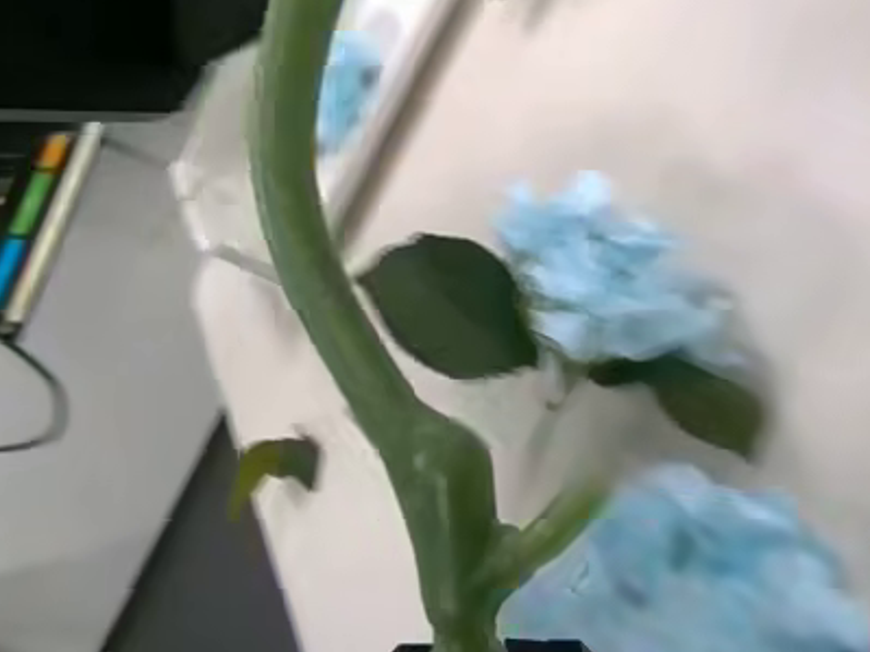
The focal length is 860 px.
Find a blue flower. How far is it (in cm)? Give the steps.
Pixel: (587, 280)
Opposite edges: (547, 346), (650, 222)
Apparent size = sqrt((650 - 547)^2 + (346 - 222)^2) = 161 px
Actual size ≈ 7.8 cm
Distance from the camera = focal length * actual size / apparent size = 860 * 7.8 / 161 = 41.7 cm
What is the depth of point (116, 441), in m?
2.80
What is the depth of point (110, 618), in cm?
303.7
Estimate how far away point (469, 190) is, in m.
0.69
